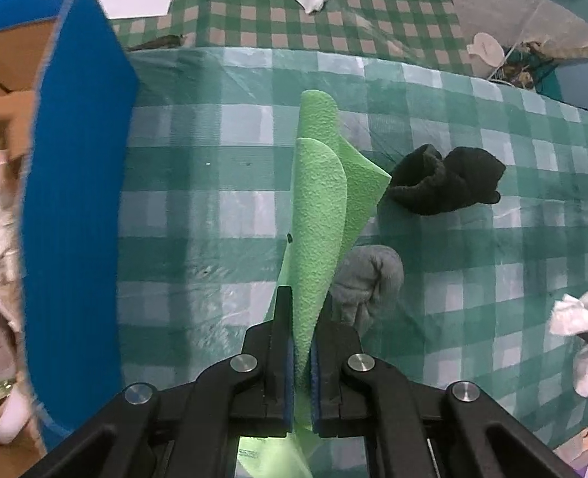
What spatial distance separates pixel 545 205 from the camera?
0.250 m

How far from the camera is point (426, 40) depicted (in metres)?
0.607

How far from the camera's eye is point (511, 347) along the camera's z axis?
0.239 metres

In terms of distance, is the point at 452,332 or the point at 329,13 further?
the point at 329,13

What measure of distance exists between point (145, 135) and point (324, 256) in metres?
0.172

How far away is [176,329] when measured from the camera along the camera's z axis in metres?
0.203

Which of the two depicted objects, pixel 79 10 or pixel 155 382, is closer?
pixel 79 10

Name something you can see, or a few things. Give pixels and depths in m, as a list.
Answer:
- blue cardboard box [78, 188]: 0.136 m
- thin green foam cloth [318, 223]: 0.092 m

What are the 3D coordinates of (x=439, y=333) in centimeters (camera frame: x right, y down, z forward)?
(10.7, 7.2, 22.9)

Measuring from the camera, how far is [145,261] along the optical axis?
0.202m

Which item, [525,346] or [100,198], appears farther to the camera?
[525,346]

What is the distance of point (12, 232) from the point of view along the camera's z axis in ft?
0.493

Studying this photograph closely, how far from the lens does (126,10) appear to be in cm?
52.8

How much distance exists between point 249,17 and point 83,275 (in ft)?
1.976

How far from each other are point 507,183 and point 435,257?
99 mm

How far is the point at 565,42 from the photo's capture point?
778 millimetres

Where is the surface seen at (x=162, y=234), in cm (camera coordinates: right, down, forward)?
(-8.3, -0.2, 20.5)

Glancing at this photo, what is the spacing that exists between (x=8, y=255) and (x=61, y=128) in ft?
0.313
